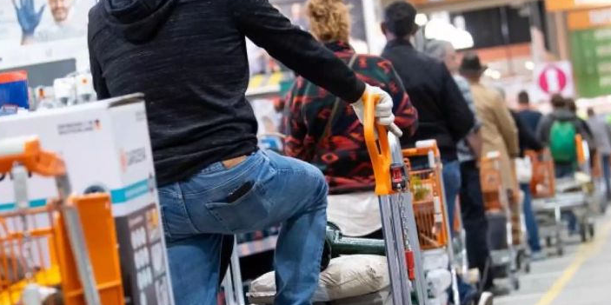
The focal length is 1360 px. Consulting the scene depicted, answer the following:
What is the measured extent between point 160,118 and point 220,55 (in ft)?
0.91

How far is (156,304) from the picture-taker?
3459mm

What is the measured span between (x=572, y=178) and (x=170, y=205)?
14.1 metres

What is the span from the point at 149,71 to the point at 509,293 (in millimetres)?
8289

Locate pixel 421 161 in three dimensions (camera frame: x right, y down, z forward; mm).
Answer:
(650, 49, 7671)

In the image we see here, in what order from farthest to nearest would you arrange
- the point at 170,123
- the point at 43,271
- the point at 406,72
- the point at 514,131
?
the point at 514,131 → the point at 406,72 → the point at 170,123 → the point at 43,271

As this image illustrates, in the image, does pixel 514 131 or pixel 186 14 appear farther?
pixel 514 131

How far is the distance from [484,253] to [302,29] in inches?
260

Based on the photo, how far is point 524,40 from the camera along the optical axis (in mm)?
35580

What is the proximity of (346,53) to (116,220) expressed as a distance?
366cm

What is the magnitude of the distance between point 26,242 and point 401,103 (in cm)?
397

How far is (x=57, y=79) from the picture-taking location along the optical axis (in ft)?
19.9

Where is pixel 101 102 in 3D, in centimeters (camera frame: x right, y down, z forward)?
(-52, -13, 345)

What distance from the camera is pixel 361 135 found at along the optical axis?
6723 mm

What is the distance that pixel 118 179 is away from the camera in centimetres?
334

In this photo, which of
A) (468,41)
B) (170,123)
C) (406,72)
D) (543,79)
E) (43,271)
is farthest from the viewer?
(543,79)

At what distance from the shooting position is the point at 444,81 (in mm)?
8599

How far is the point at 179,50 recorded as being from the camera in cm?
431

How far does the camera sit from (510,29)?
115ft

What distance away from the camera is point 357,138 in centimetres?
672

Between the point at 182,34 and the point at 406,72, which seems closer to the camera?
the point at 182,34

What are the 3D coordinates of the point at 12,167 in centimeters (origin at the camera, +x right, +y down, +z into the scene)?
(-64, 3, 295)

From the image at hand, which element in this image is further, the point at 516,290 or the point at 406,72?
the point at 516,290
